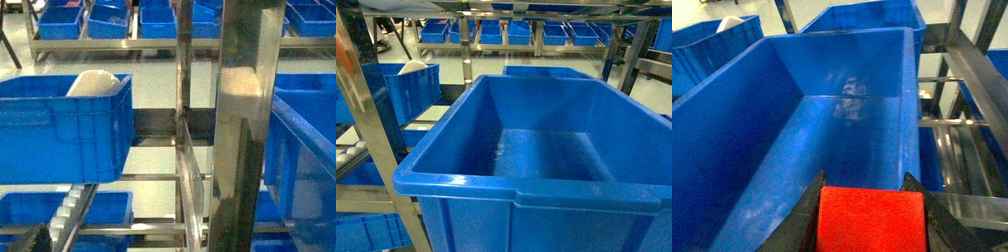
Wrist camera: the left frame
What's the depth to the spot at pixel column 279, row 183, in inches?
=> 21.8 in
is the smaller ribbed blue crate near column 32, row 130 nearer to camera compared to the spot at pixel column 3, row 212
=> yes
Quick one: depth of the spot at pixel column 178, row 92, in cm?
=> 103.1 cm
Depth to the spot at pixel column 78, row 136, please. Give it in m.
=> 0.659 m
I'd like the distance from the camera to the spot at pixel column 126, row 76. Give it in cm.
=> 95.9 cm
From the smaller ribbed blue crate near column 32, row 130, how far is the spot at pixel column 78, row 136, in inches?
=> 3.1 in
